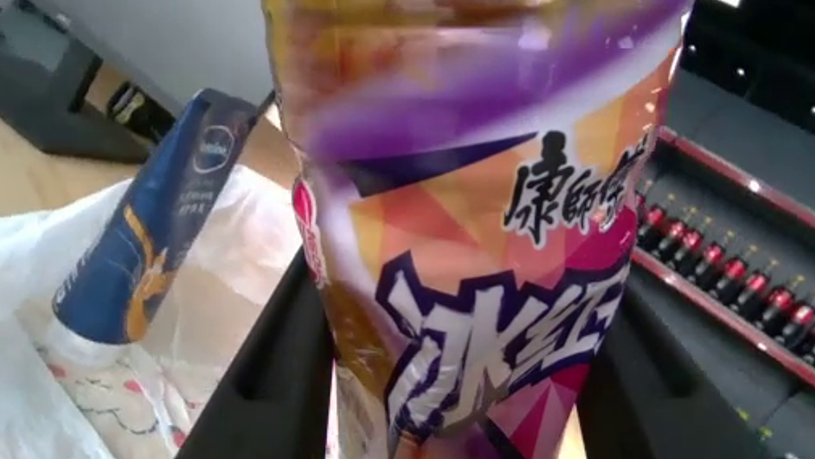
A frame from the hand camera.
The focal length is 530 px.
Suppose the bottle at pixel x=475, y=245 is moved to where the tube now sits. Which way does it go in the image, right or left?
Answer:
left
Would a hand coming straight in from the left edge of the frame pass the bottle at pixel x=475, y=245's horizontal position before reaching the tube's?
Answer:
no
